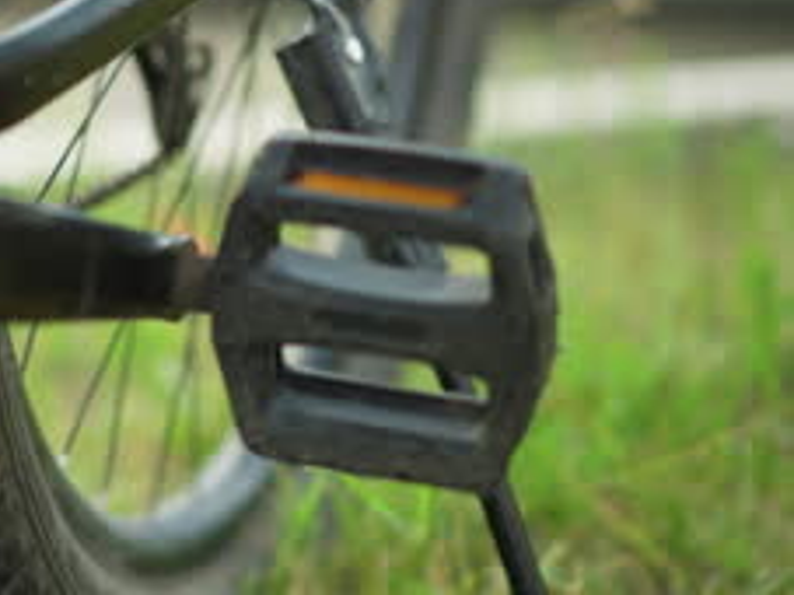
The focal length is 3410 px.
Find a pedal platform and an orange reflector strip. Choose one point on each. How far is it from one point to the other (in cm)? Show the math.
Pedal platform: pixel (386, 309), depth ≈ 101.0 cm
Orange reflector strip: pixel (379, 190), depth ≈ 101.1 cm
Gap in the image plane ≈ 3.5 cm
Depth gap = 101.1 - 101.0 = 0.1 cm
Total distance = sqrt(gap in the image plane^2 + depth gap^2) = sqrt(3.5^2 + 0.1^2) = 3.5 cm
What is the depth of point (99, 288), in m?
0.98
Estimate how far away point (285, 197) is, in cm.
101.2
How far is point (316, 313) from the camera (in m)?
1.02
